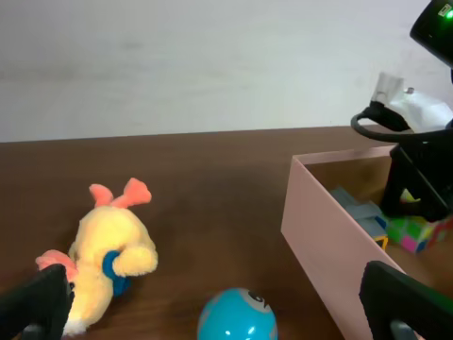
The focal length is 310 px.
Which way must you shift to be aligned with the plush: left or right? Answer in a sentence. With the gripper as reference, the plush sits to the left.
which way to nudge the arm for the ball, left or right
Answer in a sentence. The ball lies to the gripper's right.
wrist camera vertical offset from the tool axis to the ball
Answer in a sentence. On the wrist cam picture, the ball is away from where the fingers aim, vertically, by 0.108 m down.
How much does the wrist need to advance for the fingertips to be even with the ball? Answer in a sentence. The along-axis distance from the fingertips to the ball works out to 0.072 m.
